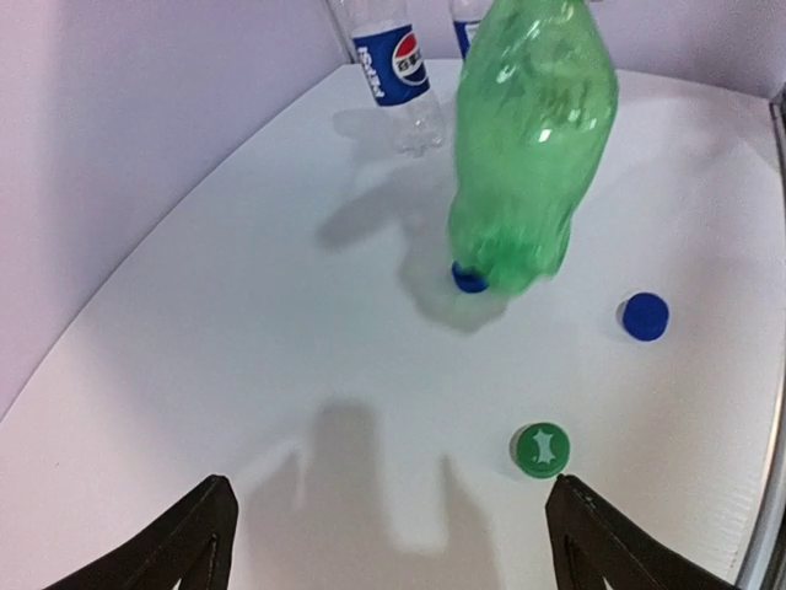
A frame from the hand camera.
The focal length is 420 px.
Aligning with the green bottle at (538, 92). Lateral correction? Vertical correction? 4.7 cm to the right, 9.4 cm up
How far must you still advance to be level with the green cap? 8.5 cm
What distance along the pointing axis separates the jaws from the green bottle? 7.1 cm
Relative to the gripper, how far over to the left or right is the green cap? 7.7 cm to the right
